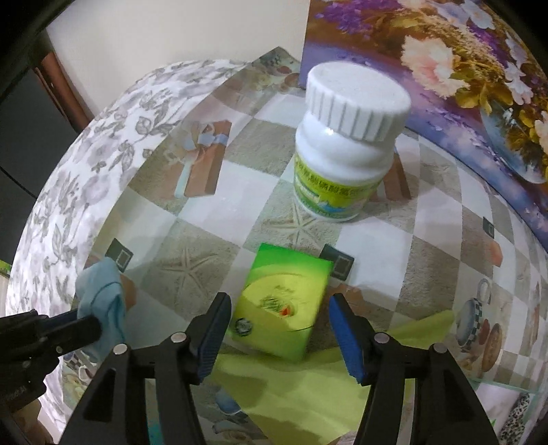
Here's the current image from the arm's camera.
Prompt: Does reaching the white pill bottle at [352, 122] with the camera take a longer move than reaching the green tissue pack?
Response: no

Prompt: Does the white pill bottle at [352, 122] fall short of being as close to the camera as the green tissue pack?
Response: no

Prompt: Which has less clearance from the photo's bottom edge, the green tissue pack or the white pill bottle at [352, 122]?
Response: the green tissue pack

